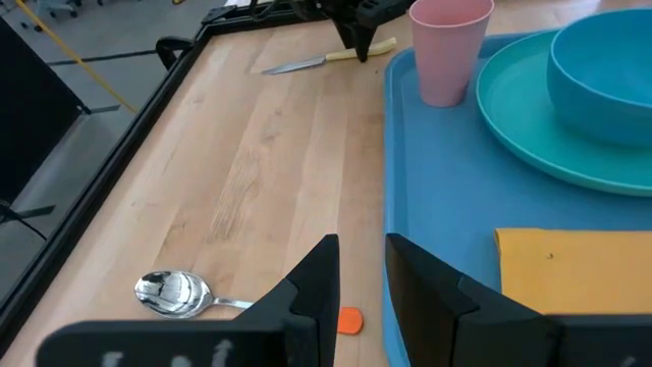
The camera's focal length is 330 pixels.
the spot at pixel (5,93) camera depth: 203.2 centimeters
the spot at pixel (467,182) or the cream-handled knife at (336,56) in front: The spot at pixel (467,182)
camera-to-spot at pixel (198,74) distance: 60.9 centimeters
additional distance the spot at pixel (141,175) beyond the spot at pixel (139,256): 8.7 centimeters
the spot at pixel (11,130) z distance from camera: 201.4 centimeters
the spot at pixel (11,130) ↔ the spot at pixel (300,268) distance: 277.1 centimeters
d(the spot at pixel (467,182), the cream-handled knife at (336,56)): 32.4 centimeters
